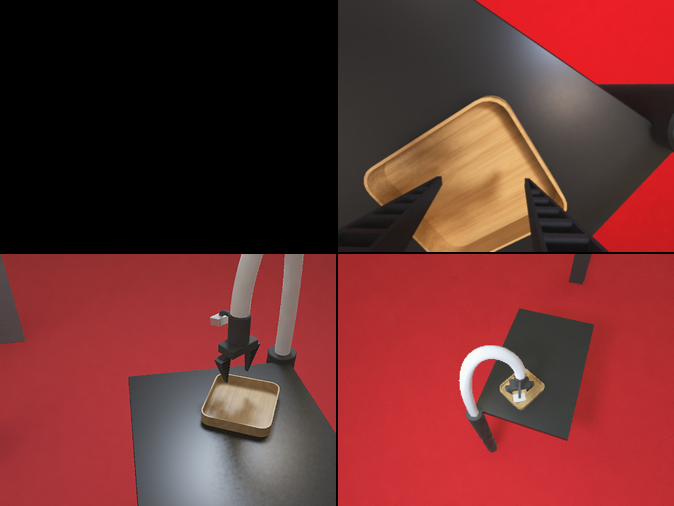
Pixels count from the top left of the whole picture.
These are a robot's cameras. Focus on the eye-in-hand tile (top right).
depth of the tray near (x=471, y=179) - 21.1 centimetres.
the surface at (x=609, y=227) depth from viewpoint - 131.6 centimetres.
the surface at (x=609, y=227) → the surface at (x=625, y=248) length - 30.9 centimetres.
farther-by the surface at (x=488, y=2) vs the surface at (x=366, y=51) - 71.2 centimetres.
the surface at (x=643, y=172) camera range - 21.4 centimetres.
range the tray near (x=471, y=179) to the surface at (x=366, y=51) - 19.4 centimetres.
